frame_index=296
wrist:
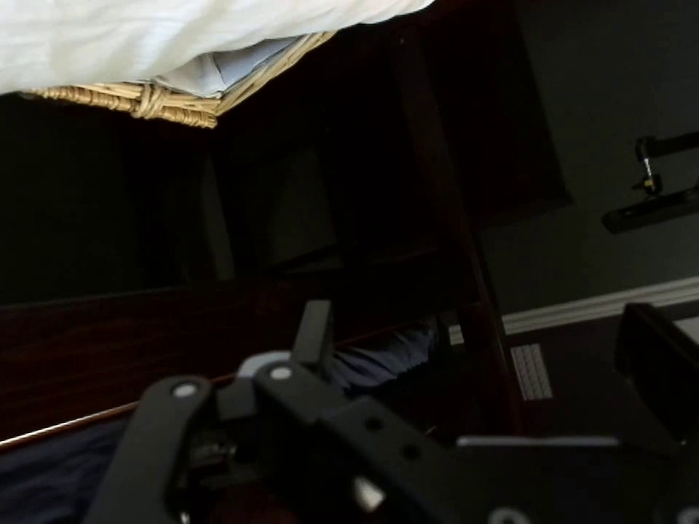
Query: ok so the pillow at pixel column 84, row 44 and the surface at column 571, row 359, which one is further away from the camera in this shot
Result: Probably the surface at column 571, row 359.
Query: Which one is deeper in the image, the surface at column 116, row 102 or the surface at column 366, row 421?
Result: The surface at column 116, row 102.
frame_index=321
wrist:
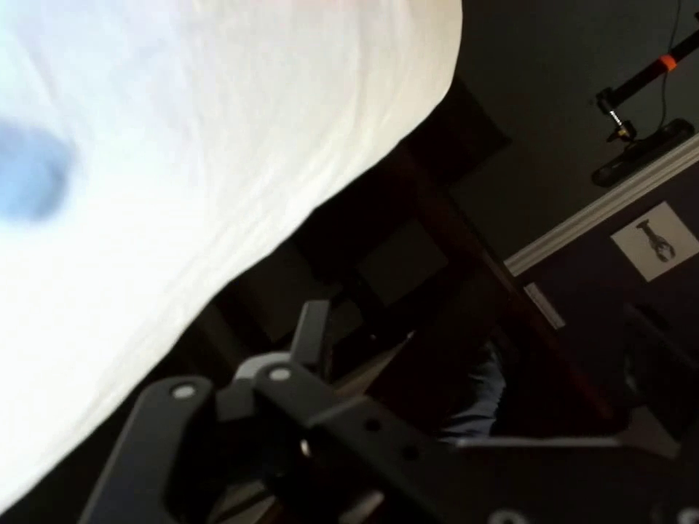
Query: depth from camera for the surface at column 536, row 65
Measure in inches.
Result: Close to 82.9 inches.
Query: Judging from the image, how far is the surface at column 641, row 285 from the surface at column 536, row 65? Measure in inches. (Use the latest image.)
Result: It comes to 39.4 inches.
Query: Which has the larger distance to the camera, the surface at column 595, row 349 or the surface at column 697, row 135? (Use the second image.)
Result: The surface at column 595, row 349 is more distant.
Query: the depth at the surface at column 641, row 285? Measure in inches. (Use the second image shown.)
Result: Depth: 85.4 inches.
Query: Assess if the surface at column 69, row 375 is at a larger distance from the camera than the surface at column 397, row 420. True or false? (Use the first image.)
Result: true
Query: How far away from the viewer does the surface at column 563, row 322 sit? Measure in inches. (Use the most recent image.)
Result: That's 92.8 inches.
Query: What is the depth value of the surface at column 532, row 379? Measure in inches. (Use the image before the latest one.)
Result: About 91.2 inches from the camera.
